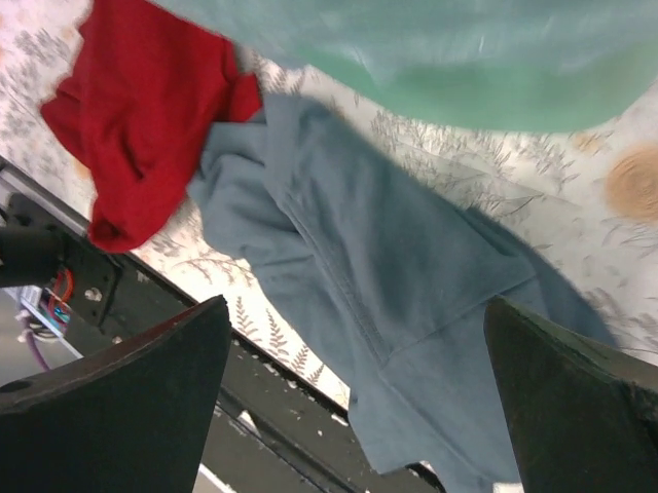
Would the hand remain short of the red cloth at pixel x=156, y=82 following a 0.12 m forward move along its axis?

Yes.

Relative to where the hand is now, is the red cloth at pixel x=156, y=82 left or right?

left

